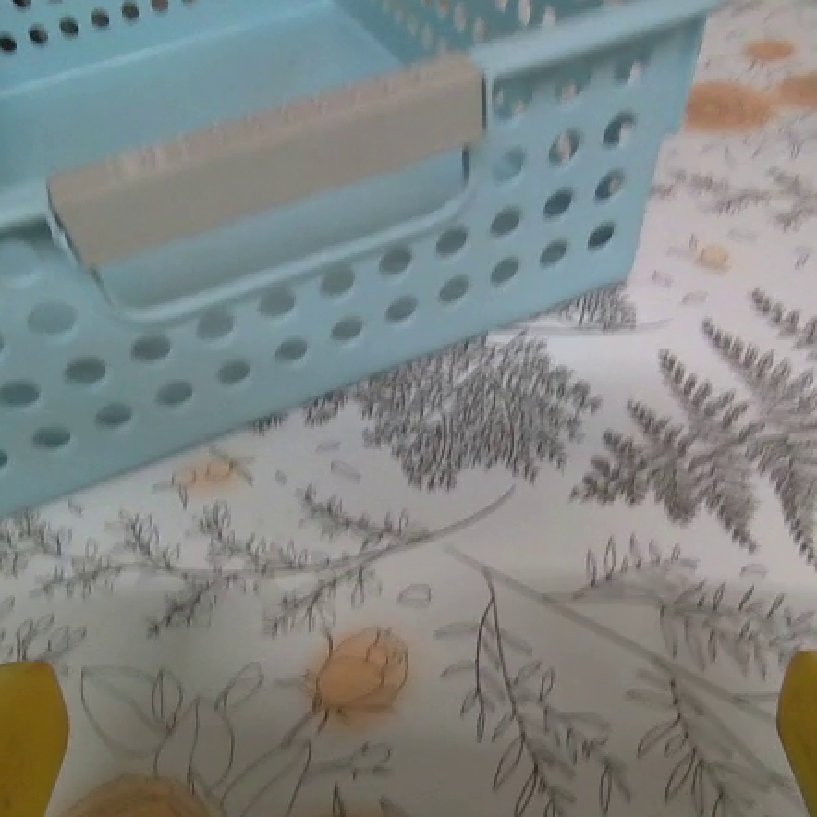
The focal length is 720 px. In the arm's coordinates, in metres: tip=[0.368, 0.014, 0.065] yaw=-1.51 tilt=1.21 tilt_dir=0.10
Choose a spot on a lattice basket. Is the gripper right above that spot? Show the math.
Lattice basket: at (603, 34)
Going straight down, the gripper lands at: (445, 801)
Offset right in the image ~ 0.042 m
Offset up in the image ~ 0.111 m
Image right, in the arm's axes = (cos(yaw), sin(yaw)) = (cos(-1.51), sin(-1.51)) = (0.061, -0.998)
Image up, in the arm's axes = (-sin(yaw), cos(yaw)) = (0.998, 0.061)
Move = offset right * image right + offset up * image up = 0.042 * (0.061, -0.998) + 0.111 * (0.998, 0.061) = (0.113, -0.035) m
Target = tip + move = (0.368, 0.014) + (0.113, -0.035) = (0.481, -0.021) m
Length of the move = sqrt(0.113**2 + (-0.035)**2) = 0.118 m
Lined up (within 0.02 m)? 0.118 >= 0.02, so no
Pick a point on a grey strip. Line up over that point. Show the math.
Grey strip: at (272, 158)
Going straight down, the gripper lands at: (445, 801)
Offset right in the image ~ -0.021 m
Offset up in the image ~ 0.082 m
Image right, in the arm's axes = (cos(yaw), sin(yaw)) = (cos(-1.51), sin(-1.51)) = (0.061, -0.998)
Image up, in the arm's axes = (-sin(yaw), cos(yaw)) = (0.998, 0.061)
Move = offset right * image right + offset up * image up = -0.021 * (0.061, -0.998) + 0.082 * (0.998, 0.061) = (0.081, 0.026) m
Target = tip + move = (0.368, 0.014) + (0.081, 0.026) = (0.449, 0.040) m
Length of the move = sqrt(0.081**2 + 0.026**2) = 0.085 m
Lined up already (within 0.02 m)? 0.085 >= 0.02, so no
